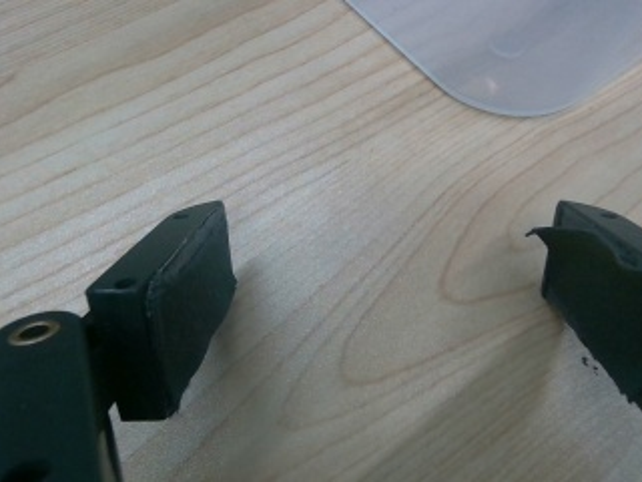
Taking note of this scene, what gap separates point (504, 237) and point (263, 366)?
2.67 inches

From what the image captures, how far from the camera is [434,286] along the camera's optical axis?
0.105 metres

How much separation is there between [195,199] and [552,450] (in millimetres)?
104

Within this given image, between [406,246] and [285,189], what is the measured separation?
1.40 inches

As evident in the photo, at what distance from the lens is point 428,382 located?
0.316 feet

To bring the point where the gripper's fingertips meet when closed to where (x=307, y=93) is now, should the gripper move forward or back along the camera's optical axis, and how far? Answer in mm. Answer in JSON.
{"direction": "forward", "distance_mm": 21}

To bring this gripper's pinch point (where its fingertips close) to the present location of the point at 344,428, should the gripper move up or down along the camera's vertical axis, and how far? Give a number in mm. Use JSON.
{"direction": "down", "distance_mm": 38}

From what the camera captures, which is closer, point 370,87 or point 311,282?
point 311,282

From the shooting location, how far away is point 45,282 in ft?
0.367

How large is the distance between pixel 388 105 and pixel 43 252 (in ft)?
0.328

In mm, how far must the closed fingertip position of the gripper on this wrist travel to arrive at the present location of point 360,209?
15

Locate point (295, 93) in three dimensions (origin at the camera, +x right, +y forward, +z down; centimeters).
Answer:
(-0.7, 13.1, -4.4)

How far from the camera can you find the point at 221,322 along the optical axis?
9.6cm

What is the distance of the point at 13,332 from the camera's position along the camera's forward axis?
0.214 feet

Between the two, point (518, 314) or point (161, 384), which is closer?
point (161, 384)

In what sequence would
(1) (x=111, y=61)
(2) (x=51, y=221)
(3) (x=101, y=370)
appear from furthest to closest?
(1) (x=111, y=61) → (2) (x=51, y=221) → (3) (x=101, y=370)

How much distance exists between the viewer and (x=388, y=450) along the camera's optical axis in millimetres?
91

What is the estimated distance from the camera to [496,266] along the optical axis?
0.349 ft

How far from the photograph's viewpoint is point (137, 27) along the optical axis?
14.6 centimetres

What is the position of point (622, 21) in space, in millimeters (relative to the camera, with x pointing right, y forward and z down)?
(101, 137, -74)

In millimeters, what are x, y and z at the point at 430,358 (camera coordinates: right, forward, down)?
(25, 98, 27)

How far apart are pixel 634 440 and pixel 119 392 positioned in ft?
0.338

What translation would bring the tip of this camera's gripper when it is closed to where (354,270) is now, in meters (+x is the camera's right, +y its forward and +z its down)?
(-0.011, -0.002, 0.005)

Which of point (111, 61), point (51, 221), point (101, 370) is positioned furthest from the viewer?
point (111, 61)

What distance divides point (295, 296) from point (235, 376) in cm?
2.3

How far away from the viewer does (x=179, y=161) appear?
0.124 metres

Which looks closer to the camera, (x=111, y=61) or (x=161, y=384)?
(x=161, y=384)
